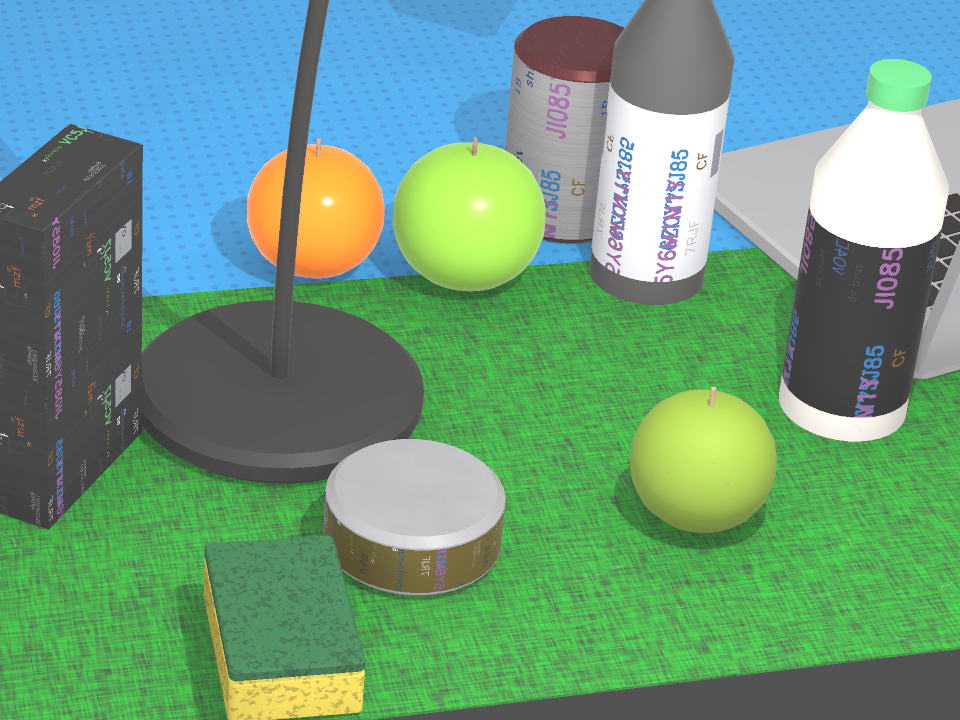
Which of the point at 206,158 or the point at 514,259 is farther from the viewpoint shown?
the point at 206,158

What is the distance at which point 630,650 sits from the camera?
4.178 feet

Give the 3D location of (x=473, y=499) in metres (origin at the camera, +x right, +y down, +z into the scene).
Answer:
(-0.003, 0.065, 1.302)

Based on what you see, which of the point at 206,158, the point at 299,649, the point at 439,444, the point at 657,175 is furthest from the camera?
the point at 206,158

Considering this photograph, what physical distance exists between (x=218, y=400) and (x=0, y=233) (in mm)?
187

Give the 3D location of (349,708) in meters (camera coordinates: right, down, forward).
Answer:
(-0.057, 0.153, 1.219)

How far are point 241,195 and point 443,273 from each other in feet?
0.533

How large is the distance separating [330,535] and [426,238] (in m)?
0.233

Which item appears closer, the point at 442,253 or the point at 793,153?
the point at 442,253

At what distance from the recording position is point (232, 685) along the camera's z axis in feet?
3.932

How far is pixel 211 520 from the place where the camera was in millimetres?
1332

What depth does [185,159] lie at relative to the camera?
1.618 meters

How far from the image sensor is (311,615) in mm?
1229

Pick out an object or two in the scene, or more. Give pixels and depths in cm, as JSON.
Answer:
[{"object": "bottle", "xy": [866, 265], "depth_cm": 136.7}, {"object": "box", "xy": [69, 319], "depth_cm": 127.2}]

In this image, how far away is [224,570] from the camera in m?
1.251

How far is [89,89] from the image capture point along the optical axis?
1679 mm

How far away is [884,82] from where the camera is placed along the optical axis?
133.5cm

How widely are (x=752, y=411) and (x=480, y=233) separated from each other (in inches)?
8.22
